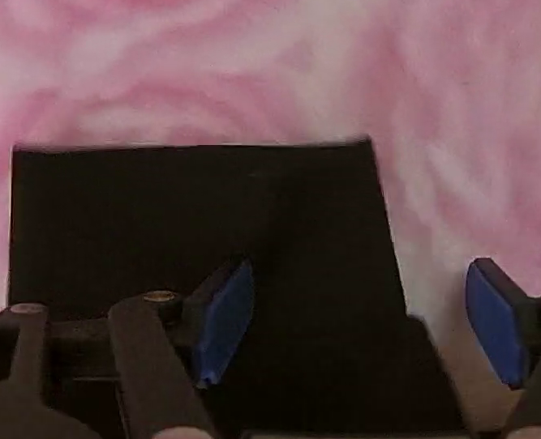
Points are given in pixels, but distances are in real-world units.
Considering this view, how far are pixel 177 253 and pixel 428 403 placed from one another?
78 millimetres

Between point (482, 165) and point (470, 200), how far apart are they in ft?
0.04

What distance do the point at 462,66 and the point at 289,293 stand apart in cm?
8.2

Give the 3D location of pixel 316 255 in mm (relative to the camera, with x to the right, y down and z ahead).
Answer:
(12, 10, 160)

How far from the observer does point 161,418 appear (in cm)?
7.3

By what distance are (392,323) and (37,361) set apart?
9.8 cm

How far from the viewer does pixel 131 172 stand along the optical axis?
167mm

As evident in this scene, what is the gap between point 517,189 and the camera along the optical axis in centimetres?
16.1

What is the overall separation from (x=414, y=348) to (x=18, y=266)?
112mm

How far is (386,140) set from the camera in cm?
16.7

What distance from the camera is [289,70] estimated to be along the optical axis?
17.3 cm

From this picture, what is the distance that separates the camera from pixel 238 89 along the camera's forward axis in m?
0.17

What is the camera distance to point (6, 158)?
180mm

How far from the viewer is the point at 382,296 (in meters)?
0.16

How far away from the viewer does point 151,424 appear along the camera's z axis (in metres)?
0.07

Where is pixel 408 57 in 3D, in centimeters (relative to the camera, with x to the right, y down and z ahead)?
(4.0, -4.7, 16.9)

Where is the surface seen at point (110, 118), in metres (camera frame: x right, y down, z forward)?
(-0.049, -0.029, 0.177)

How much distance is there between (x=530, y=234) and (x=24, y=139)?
15.5cm
